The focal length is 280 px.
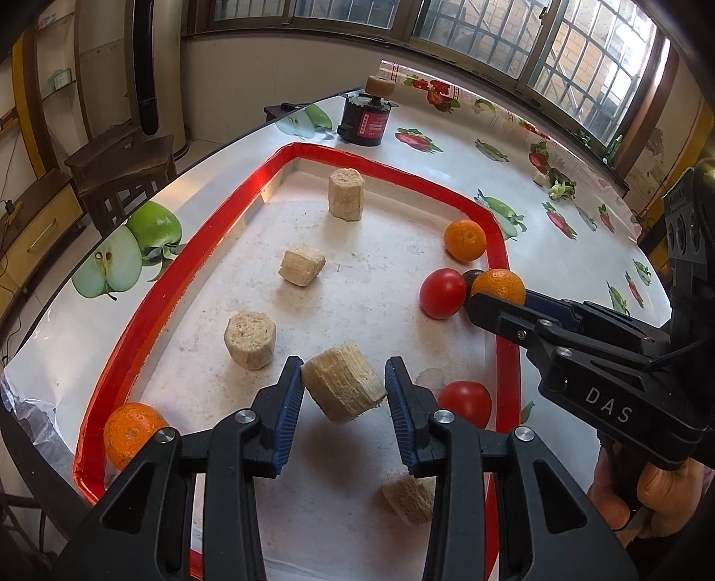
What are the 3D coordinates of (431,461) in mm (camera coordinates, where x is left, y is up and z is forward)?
(-24, -46, 63)

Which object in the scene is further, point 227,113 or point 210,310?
point 227,113

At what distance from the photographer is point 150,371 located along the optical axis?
11.9 centimetres

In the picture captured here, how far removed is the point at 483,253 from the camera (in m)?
0.206

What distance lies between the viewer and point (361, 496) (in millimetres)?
110

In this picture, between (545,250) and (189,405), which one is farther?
(545,250)

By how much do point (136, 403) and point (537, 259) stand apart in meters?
0.366

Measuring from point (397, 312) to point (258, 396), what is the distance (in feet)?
0.367

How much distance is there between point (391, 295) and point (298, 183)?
136 mm

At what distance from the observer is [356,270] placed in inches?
7.46

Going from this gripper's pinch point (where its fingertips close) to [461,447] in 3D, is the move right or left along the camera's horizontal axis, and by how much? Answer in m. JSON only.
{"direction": "right", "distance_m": 0.032}

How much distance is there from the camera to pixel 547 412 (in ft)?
0.502

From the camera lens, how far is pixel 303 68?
1.091 meters

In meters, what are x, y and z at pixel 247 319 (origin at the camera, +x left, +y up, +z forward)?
(0.045, -0.013, 0.125)

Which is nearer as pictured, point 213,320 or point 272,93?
point 213,320

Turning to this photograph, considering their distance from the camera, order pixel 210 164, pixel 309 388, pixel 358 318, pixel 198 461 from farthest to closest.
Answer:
1. pixel 210 164
2. pixel 358 318
3. pixel 309 388
4. pixel 198 461

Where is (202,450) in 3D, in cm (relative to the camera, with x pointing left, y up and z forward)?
(4.2, -4.7, 6.4)

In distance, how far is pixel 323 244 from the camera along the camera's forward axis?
197mm

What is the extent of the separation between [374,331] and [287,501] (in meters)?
0.109

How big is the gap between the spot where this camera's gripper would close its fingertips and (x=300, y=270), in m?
0.060

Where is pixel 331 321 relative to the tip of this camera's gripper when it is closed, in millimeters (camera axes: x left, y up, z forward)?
(7, 18, 33)

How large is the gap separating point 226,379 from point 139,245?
11.7 centimetres

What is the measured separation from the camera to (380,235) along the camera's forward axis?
21.4cm

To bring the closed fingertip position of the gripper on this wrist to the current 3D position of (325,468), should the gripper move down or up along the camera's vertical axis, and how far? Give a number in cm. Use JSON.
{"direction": "down", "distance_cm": 5.1}

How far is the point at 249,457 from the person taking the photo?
0.206 feet

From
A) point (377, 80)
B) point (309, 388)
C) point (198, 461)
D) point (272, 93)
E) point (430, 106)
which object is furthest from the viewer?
point (272, 93)

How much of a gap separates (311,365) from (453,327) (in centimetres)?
11.3
